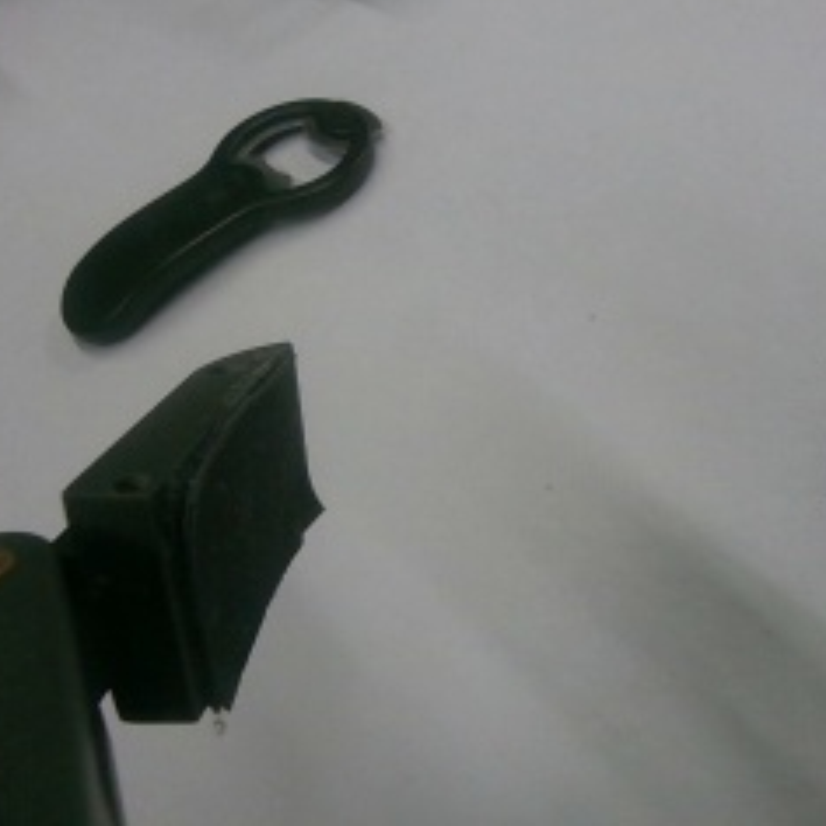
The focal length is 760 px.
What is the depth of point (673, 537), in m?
0.14
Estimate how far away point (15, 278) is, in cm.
21.4
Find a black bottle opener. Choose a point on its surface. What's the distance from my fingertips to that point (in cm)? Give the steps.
Where the fingertips would meet: at (580, 449), depth ~ 11.2 cm
Black bottle opener: at (183, 232), depth ~ 19.8 cm
Ahead = object depth - fingertip depth = 19.8 - 11.2 = 8.6 cm
Right of the fingertips ~ -9.7 cm
Down from the fingertips ~ -5.2 cm
Total distance = sqrt(ahead**2 + right**2 + down**2) = sqrt(8.6**2 + (-9.7)**2 + (-5.2)**2) = 14.0 cm
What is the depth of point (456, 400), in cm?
16.7
